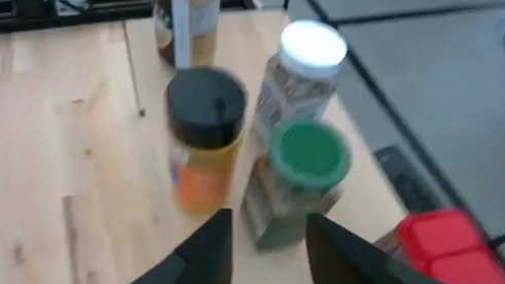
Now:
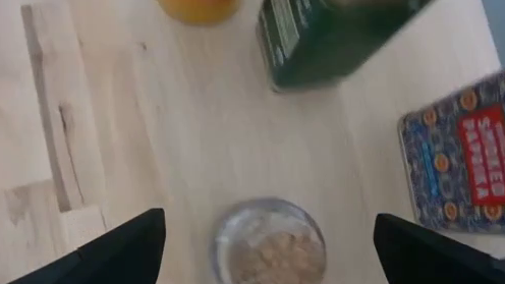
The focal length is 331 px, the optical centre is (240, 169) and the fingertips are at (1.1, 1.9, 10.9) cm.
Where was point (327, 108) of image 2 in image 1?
[293, 261]
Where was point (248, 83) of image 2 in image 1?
[239, 249]
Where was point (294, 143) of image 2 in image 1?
out of view
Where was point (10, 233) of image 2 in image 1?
out of view
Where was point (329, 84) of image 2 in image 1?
[292, 245]
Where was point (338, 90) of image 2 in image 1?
[299, 247]
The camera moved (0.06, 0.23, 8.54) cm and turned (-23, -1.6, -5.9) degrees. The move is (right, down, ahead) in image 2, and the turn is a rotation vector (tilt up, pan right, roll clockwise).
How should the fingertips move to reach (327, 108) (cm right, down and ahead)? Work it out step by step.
Same point in image 1: (293, 261)
Lens distortion: small
Corrected for the turn = (293, 261) rotated by (23, 1.6, 5.9) degrees = (298, 131)
Parallax in x = 298 − 327 = -29 px
Pixels from centre = 298 − 240 = 58 px
Depth = (focal length × move right − pixels from centre × move ahead) ÷ parallax = (331 × 0.06 − 58 × 8.54) ÷ (-29) = (19.86 − 495.32) ÷ (-29) = -475.46 ÷ (-29) = 16.4 cm
Right of the camera = (x − centre x) × depth ÷ focal length = (327 − 240) × 16.4 ÷ 331 = 4.3 cm
Down from the camera = (y − centre y) × depth ÷ focal length = (108 − 169) × 16.4 ÷ 331 = -3.0 cm
Offset = (right, down, depth) − fingertips = (4.3, -3.0, 16.4) − (1.1, 1.9, 10.9) = (3.2, -4.9, 5.5) cm
If I closed now, would that point be between the fingertips? no
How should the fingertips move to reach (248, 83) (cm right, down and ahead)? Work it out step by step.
Same point in image 1: (239, 249)
Lens distortion: small
Corrected for the turn = (239, 249) rotated by (23, 1.6, 5.9) degrees = (247, 114)
Parallax in y = 114 − 83 = 31 px
Pixels from centre = 114 − 169 = -55 px
Depth = (focal length × move down − pixels from centre × move ahead) ÷ parallax = (331 × 0.23 − (-55) × 8.54) ÷ 31 = (76.13 − (-469.7)) ÷ 31 = 545.83 ÷ 31 = 17.6 cm
Right of the camera = (x − centre x) × depth ÷ focal length = (248 − 240) × 17.6 ÷ 331 = 0.4 cm
Down from the camera = (y − centre y) × depth ÷ focal length = (83 − 169) × 17.6 ÷ 331 = -4.6 cm
Offset = (right, down, depth) − fingertips = (0.4, -4.6, 17.6) − (1.1, 1.9, 10.9) = (-0.7, -6.5, 6.7) cm
If I closed now, would that point be between the fingertips? no
